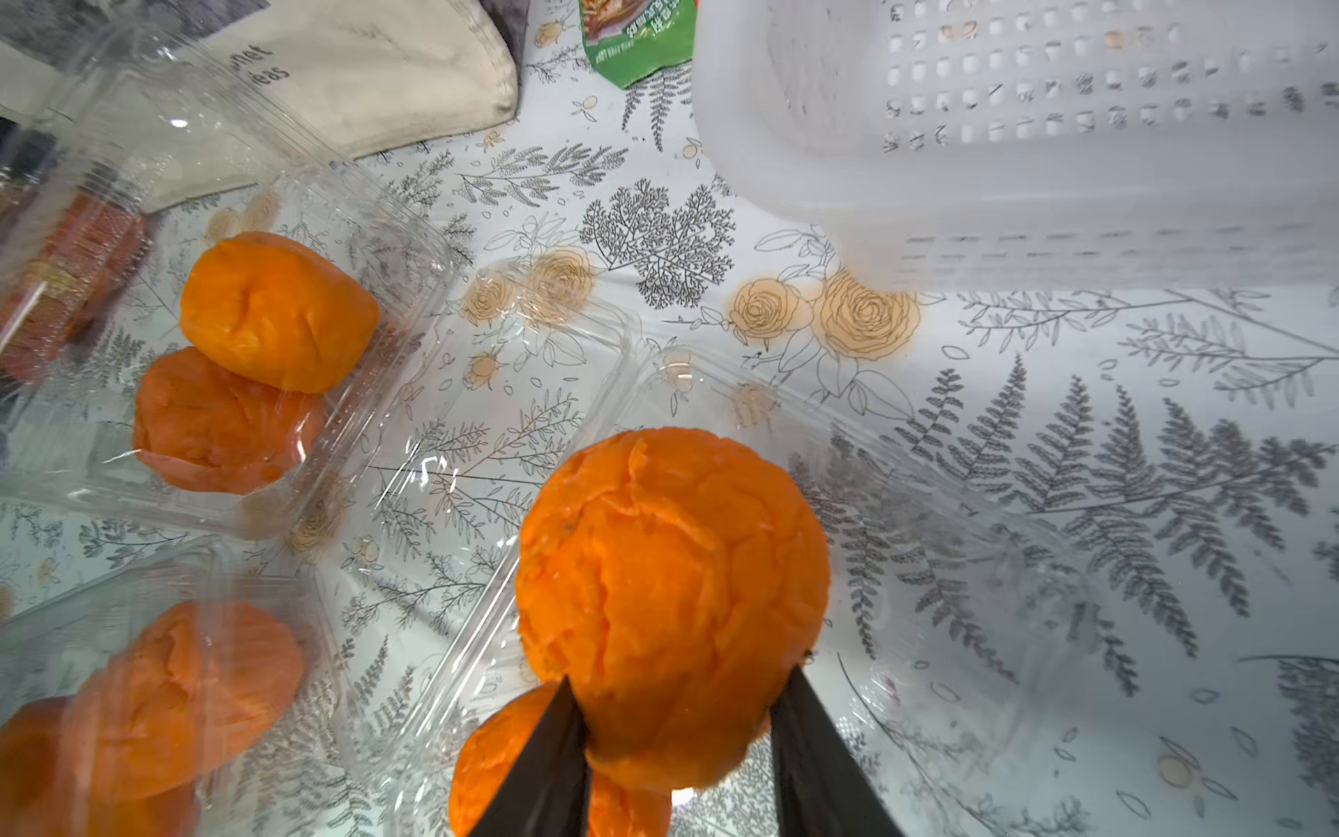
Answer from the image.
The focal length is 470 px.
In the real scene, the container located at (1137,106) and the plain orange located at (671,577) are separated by twenty-four centimetres, point to point.
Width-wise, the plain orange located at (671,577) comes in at six centimetres.
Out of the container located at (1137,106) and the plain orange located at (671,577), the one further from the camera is the container.
